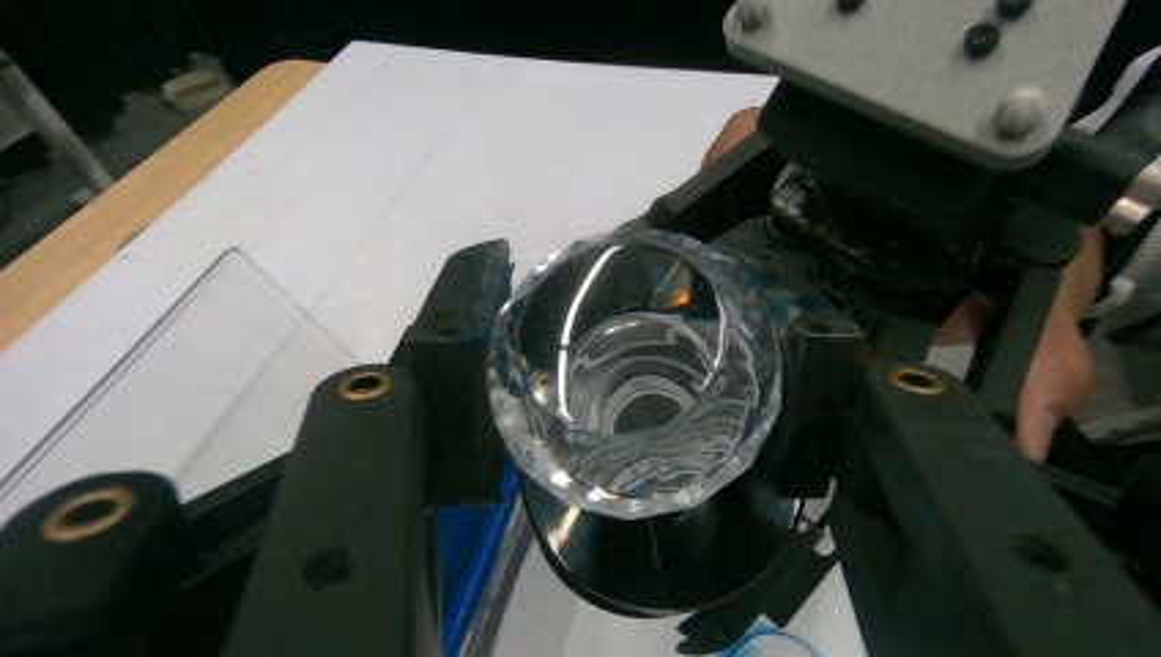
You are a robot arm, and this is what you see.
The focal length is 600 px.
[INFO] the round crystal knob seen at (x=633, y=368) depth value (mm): 87
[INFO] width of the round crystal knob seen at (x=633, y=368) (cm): 4
